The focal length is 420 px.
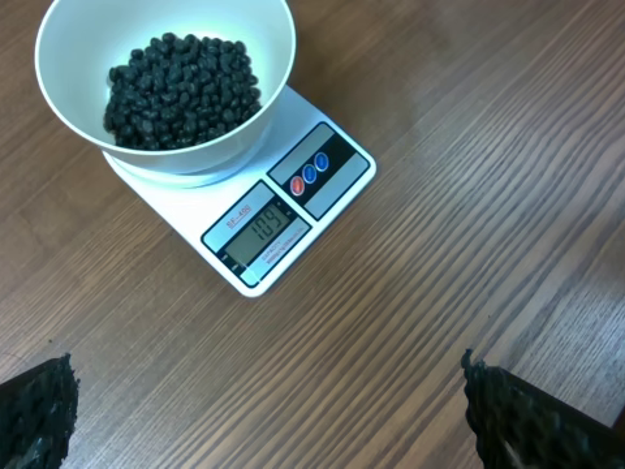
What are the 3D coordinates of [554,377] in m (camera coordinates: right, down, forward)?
(0.181, 0.107, 0.328)

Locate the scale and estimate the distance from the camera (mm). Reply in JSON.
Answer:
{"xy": [283, 210], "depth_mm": 327}

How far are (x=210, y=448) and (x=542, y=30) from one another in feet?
1.569

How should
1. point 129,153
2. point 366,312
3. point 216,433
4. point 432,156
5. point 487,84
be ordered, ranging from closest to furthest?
point 129,153, point 216,433, point 366,312, point 432,156, point 487,84

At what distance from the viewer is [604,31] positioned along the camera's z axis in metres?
0.433

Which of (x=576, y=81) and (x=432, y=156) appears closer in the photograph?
(x=432, y=156)

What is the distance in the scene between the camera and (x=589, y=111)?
1.322 ft

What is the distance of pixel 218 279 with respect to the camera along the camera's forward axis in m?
0.326

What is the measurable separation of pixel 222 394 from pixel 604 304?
0.306 m

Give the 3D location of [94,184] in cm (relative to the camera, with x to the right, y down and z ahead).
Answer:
(-18.2, -4.2, 34.0)

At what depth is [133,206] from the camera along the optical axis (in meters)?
0.337

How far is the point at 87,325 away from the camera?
1.005 feet

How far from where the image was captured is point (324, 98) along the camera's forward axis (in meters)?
0.384

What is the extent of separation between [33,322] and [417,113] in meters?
0.361

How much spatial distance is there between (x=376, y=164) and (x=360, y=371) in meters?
0.171

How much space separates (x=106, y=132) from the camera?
11.85 inches

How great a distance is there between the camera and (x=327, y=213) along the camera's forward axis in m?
0.333

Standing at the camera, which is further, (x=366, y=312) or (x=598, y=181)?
(x=598, y=181)
